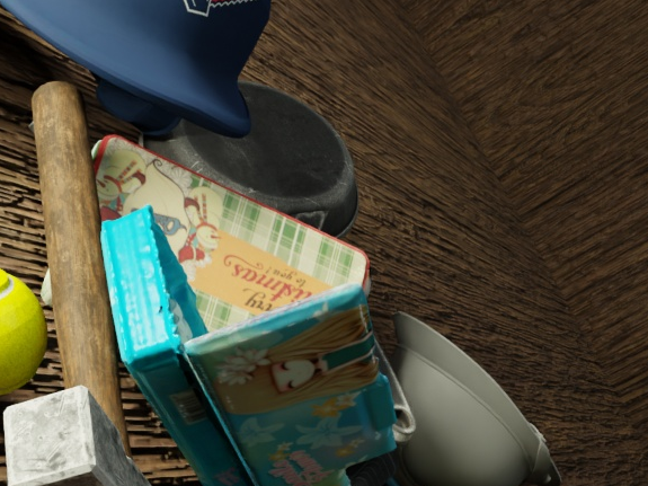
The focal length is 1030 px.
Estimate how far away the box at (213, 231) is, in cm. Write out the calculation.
Opposite edges: (91, 158), (367, 289)
Actual size ≈ 20.0 cm
Size in the image = √((367 - 91)² + (289 - 158)²) = 306 px
Distance from the camera = focal length × actual size / size in the image = 1030 × 20.0 / 306 = 67.3 cm
